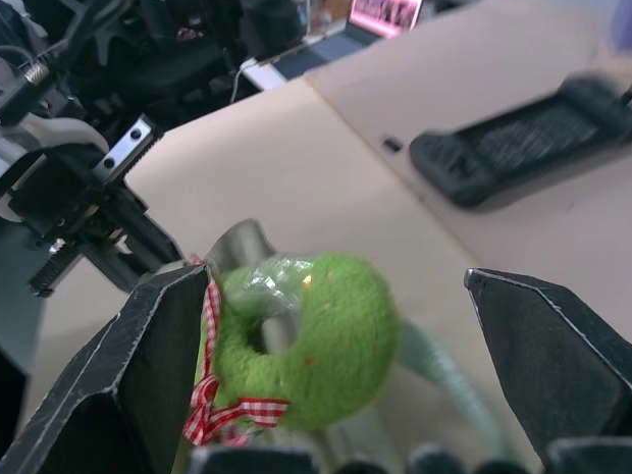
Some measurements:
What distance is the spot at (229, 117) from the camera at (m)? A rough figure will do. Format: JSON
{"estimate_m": 0.58}
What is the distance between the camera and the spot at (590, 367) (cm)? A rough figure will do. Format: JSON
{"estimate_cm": 6}
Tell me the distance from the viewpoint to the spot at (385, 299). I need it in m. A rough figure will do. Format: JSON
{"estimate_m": 0.13}
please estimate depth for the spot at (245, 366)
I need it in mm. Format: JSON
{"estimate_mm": 141}
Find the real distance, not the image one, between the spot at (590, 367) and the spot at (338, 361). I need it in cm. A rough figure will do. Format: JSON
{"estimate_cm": 7}
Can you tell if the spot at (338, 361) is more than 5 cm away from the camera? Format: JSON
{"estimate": true}
